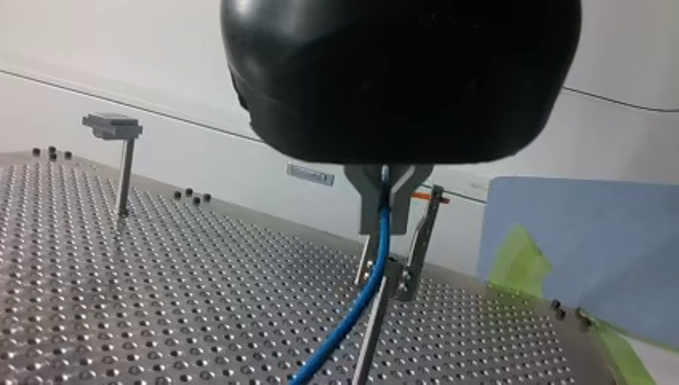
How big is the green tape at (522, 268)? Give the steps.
True size: about 7.3 cm
Edge pixels: (514, 289), (531, 238)
Size in the image = sqrt((531 - 514)^2 + (289 - 238)^2) = 54 px
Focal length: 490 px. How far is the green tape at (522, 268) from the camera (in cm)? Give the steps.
Distance = focal length * true size / size in the image = 490 * 7.3 / 54 = 66.2 cm
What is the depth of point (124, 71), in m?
1.452
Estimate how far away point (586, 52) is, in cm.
112.7
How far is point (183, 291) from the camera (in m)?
0.432
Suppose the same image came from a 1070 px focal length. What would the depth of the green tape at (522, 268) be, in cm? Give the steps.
Distance = focal length * true size / size in the image = 1070 * 7.3 / 54 = 144.6 cm
